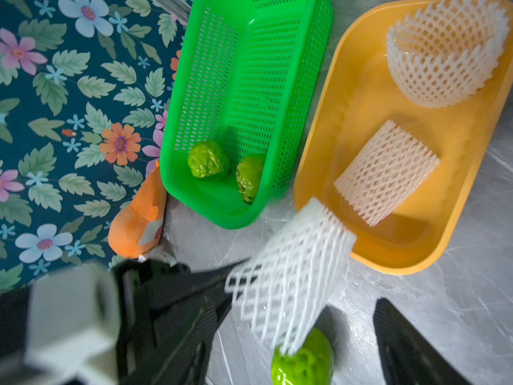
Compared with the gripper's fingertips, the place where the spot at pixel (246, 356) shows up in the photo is lower.
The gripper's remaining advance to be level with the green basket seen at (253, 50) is 16.7 inches.
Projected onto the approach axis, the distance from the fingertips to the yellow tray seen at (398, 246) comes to 5.3 inches.
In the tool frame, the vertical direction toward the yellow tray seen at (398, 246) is down.
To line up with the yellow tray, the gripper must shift right.
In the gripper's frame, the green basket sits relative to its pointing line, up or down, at 4.9 inches up.
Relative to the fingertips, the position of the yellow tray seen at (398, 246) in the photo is higher.
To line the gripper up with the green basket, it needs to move 2.8 inches to the left.
